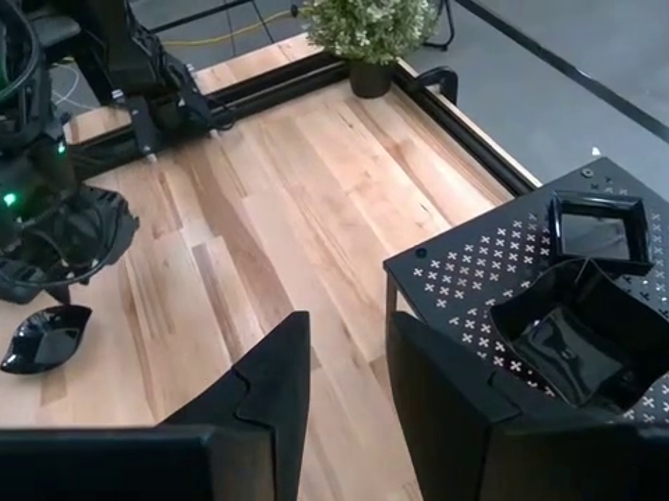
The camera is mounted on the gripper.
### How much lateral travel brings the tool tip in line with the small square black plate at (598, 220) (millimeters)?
209 mm to the right

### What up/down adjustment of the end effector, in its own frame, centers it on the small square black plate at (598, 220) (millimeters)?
44 mm down

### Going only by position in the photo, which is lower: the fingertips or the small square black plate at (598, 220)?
The fingertips

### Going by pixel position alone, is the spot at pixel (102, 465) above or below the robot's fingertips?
Below

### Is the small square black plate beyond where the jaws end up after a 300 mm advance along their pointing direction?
No

